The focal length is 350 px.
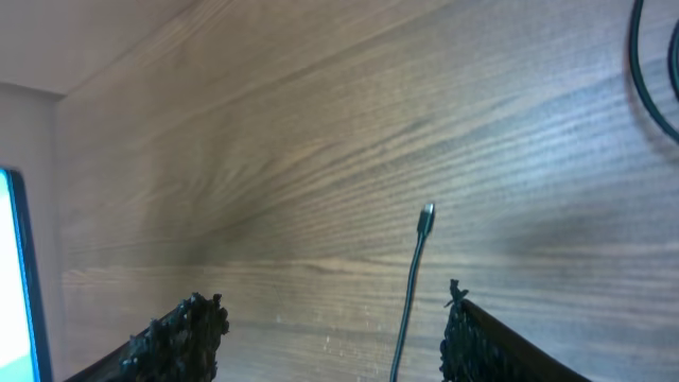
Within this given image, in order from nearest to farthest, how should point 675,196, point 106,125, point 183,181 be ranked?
point 675,196 < point 183,181 < point 106,125

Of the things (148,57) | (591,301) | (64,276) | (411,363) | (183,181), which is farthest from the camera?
(64,276)

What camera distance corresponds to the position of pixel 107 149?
0.640 meters

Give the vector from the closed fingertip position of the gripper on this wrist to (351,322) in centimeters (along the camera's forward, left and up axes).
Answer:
(25.2, -1.6, -9.9)

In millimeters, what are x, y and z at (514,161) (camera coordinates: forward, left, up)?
(269, -140, 22)

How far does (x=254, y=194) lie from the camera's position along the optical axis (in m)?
0.425

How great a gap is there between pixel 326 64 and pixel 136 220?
0.431m

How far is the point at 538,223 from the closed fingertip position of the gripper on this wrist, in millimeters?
225

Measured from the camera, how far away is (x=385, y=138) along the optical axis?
1.082 feet

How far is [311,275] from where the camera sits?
37.6 centimetres

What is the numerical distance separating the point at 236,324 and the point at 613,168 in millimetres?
424

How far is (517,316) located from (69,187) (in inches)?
33.89

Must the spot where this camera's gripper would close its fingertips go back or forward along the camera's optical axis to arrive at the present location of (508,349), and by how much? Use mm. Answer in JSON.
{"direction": "back", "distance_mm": 30}

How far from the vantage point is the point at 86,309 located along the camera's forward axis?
0.684 m

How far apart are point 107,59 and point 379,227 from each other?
23.95 inches

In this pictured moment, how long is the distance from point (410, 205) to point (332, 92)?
0.476 ft

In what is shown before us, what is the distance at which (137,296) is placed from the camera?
57.4cm

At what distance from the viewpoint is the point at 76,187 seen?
71.3 centimetres

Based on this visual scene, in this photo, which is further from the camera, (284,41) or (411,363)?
(284,41)

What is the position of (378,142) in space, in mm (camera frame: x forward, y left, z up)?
(334, -40, 45)

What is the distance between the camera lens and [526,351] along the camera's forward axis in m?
0.064

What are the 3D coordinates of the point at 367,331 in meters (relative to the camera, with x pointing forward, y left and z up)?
(0.337, -0.031, -0.140)

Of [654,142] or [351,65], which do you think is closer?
[654,142]

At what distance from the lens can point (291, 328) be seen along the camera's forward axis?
0.390 meters

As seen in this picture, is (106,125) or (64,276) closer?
(106,125)

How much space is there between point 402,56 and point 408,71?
1.7cm

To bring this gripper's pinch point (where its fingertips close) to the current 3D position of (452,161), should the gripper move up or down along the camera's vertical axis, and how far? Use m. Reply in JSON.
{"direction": "up", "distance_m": 0.058}
